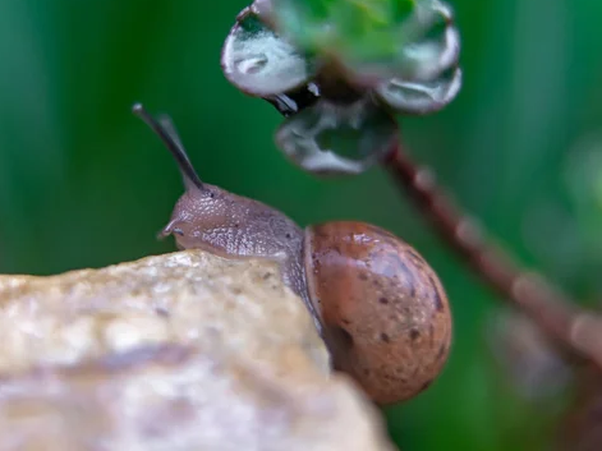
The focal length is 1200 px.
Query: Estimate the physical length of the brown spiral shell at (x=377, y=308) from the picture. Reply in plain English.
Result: In real life, the brown spiral shell at (x=377, y=308) is about 0.6 inches long.
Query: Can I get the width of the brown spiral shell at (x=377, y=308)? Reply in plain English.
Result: To fit around the brown spiral shell at (x=377, y=308), the fingers should spread 0.4 inches.
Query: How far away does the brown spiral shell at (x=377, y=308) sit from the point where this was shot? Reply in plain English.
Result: The distance between the lens and the brown spiral shell at (x=377, y=308) is 3.8 inches.
